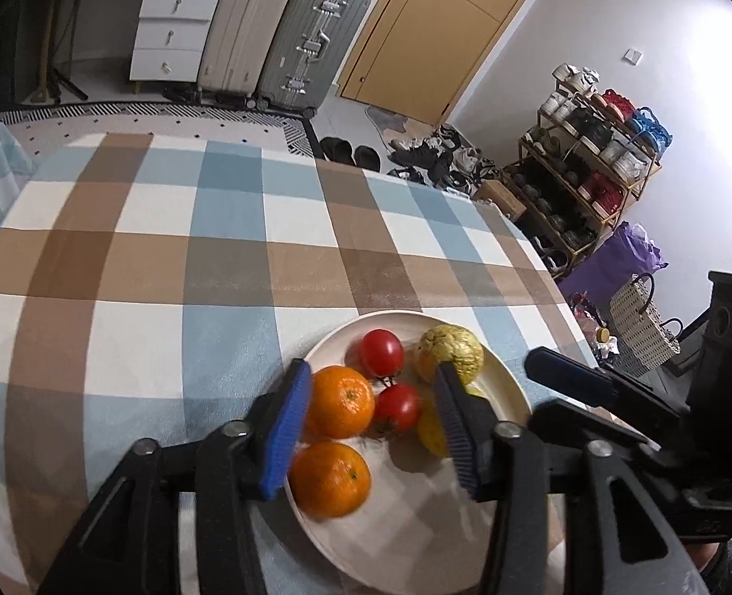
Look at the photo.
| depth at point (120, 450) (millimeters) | 121 |
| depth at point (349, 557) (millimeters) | 130 |
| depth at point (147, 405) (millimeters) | 145 |
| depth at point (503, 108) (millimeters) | 1860 |
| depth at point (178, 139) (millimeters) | 282 |
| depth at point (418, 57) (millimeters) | 1755 |
